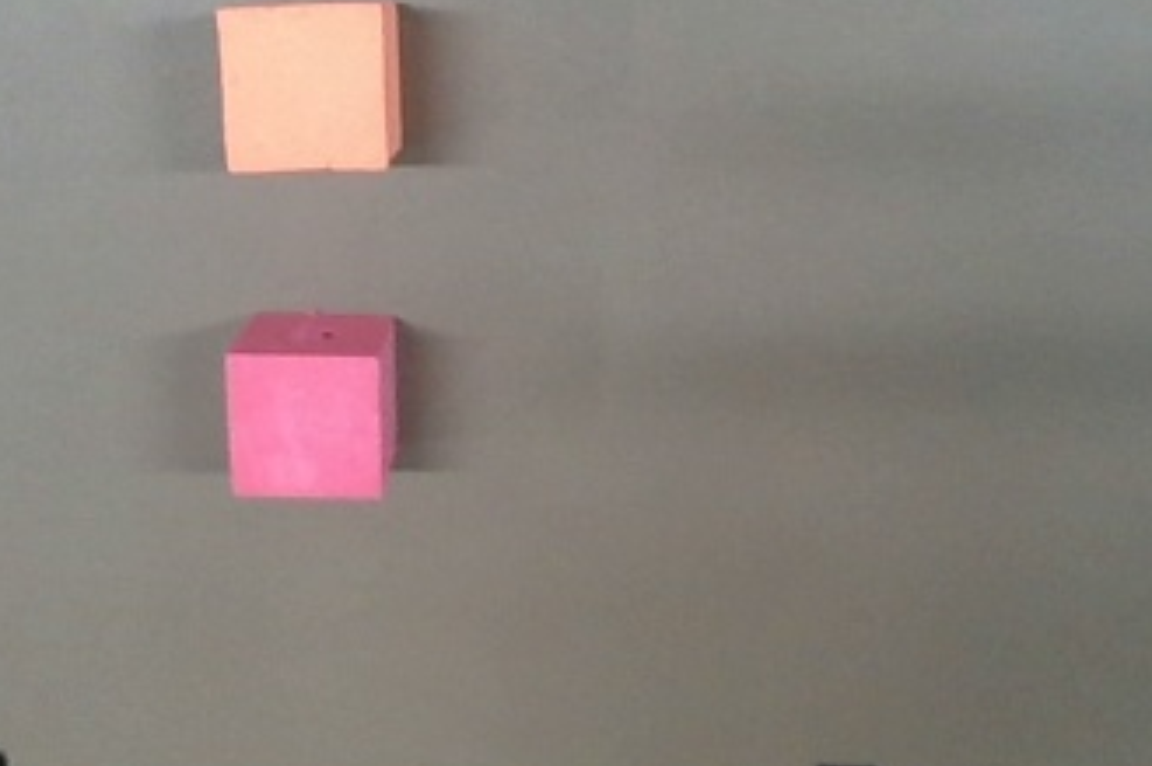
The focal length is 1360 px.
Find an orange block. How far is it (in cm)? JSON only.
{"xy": [313, 71], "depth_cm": 48.8}
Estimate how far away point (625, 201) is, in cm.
56.3
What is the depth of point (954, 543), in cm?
59.9
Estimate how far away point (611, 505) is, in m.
0.598
